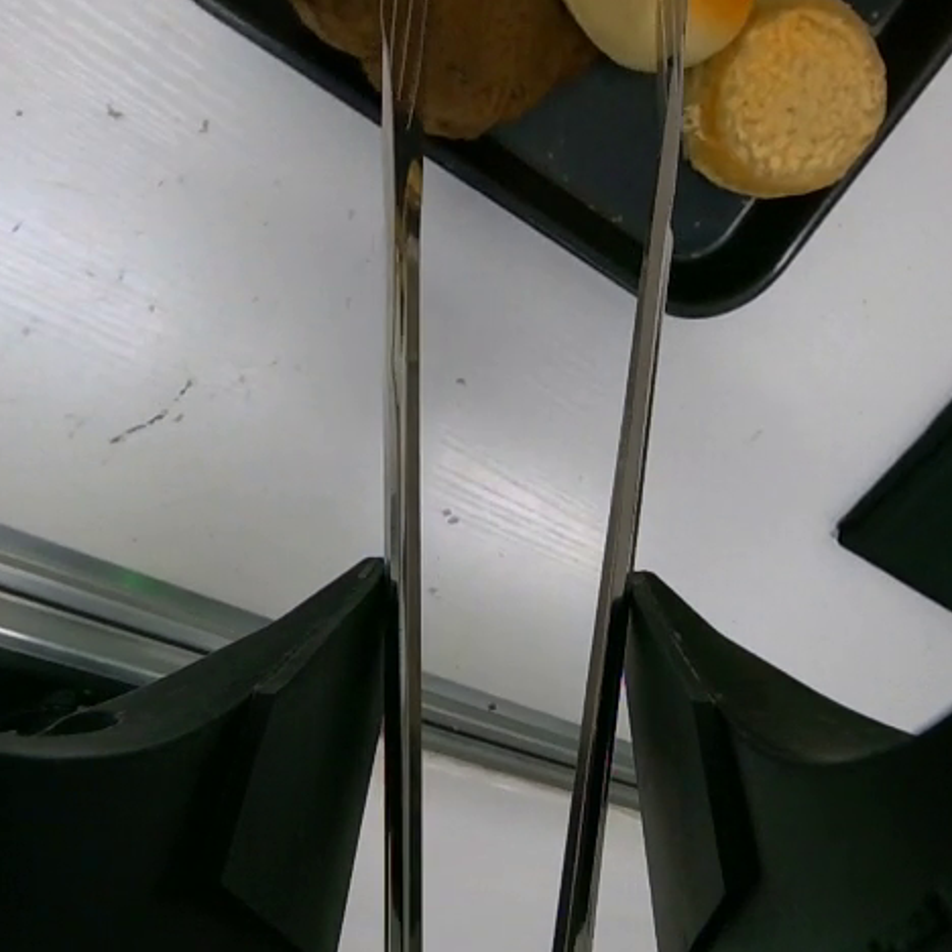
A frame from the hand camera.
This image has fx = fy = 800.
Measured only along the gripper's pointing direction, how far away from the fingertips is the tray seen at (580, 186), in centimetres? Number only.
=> 18.5
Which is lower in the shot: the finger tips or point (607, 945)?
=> Point (607, 945)
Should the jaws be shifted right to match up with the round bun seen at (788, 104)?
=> Yes
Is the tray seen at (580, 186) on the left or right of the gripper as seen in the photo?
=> right
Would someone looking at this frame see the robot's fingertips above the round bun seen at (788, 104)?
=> No
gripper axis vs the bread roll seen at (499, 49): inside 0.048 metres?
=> Yes
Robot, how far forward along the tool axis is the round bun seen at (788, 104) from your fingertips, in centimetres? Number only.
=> 17.2
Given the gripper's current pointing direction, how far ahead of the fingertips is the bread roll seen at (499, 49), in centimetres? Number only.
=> 14.4
